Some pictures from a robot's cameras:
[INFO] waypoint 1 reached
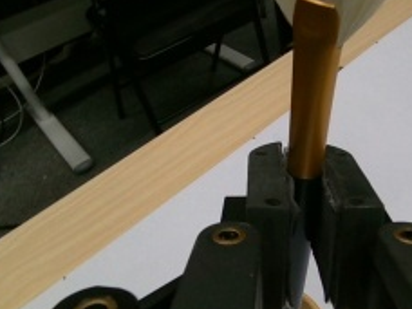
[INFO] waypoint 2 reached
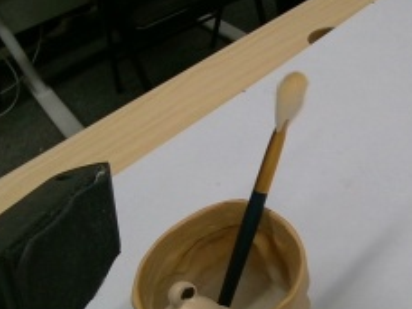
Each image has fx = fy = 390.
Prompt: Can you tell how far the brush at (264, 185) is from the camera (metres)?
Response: 0.178 meters

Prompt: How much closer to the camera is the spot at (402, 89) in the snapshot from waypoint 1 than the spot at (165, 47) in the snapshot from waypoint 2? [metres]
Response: 1.317 meters

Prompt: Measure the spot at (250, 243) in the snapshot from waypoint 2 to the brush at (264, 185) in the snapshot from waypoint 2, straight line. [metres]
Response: 0.029 meters

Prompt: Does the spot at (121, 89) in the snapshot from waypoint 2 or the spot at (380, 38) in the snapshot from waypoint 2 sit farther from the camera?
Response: the spot at (121, 89) in the snapshot from waypoint 2

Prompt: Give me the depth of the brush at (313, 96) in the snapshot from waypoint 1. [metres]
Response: 0.083 meters

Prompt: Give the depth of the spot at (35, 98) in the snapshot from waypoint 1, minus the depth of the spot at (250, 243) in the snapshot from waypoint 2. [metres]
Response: 1.386 meters

